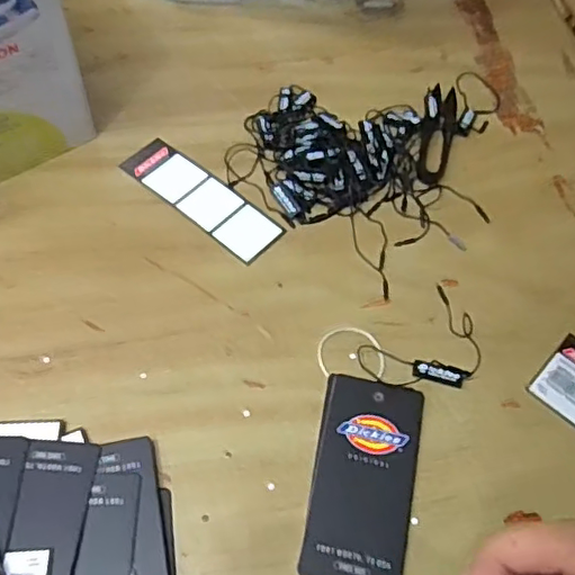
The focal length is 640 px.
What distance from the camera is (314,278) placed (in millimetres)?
397

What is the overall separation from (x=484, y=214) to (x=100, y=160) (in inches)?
10.24

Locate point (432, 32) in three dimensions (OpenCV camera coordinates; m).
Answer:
(0.116, -0.205, 0.536)

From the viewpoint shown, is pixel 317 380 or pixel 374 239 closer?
pixel 317 380

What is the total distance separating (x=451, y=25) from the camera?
0.543 meters

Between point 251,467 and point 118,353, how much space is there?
0.100 meters

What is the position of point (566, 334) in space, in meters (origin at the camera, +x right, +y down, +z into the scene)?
(0.162, 0.028, 0.384)

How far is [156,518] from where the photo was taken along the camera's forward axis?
30.7cm

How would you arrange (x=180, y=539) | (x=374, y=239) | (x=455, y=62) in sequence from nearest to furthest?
(x=180, y=539) → (x=374, y=239) → (x=455, y=62)

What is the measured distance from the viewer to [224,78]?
1.590ft

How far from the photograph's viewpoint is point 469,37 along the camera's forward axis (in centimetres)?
53.3

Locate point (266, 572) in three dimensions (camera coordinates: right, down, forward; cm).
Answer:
(-1.1, 13.7, 30.1)

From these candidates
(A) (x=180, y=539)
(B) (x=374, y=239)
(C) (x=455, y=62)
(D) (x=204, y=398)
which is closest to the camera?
(A) (x=180, y=539)

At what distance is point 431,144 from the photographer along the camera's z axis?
1.517 ft

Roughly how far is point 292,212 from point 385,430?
0.156 metres

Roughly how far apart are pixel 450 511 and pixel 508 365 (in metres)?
0.094

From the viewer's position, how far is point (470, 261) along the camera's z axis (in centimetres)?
41.3

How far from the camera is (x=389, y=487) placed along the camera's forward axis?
32.7 cm

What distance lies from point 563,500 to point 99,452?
0.240 m

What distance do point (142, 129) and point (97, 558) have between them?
289 millimetres

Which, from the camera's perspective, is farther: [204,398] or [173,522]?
[204,398]

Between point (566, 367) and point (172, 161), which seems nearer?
point (566, 367)

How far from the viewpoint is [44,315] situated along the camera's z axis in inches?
14.56
